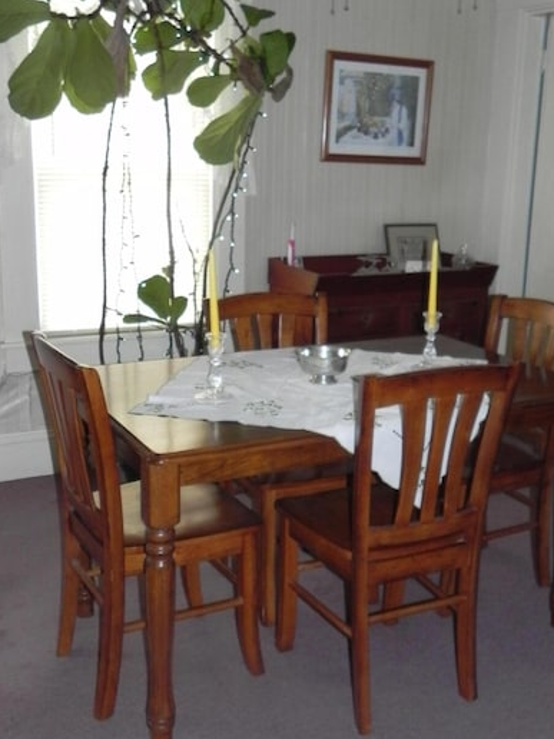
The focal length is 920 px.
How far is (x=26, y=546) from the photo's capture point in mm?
3332

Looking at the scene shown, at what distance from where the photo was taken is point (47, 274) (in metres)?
3.87

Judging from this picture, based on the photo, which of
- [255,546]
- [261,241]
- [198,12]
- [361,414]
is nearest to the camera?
[361,414]

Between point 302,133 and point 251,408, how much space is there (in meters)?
2.24

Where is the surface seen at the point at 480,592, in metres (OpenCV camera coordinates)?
(0.68, 0.74, 3.05)

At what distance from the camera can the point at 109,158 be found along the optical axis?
3832 millimetres

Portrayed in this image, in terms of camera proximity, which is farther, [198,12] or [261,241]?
[261,241]

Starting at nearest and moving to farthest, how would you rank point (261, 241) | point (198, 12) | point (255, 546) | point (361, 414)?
point (361, 414), point (255, 546), point (198, 12), point (261, 241)

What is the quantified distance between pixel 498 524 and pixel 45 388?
76.2 inches

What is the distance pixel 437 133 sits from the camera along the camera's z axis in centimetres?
462

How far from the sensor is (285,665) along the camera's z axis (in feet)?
8.53

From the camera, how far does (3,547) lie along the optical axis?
3.32 m

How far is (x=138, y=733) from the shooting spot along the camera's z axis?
2282 mm

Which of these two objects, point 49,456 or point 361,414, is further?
point 49,456

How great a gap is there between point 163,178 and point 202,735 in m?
2.43

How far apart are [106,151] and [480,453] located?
2.15 metres

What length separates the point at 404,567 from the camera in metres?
2.27

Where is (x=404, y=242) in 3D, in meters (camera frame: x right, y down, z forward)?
(0.63, -0.62, 4.53)

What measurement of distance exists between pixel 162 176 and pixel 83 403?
2.10m

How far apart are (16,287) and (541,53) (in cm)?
274

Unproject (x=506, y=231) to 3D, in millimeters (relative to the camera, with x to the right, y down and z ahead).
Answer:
(1172, -706, 4718)

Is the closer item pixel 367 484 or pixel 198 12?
pixel 367 484

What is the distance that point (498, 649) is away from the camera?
2.71 metres
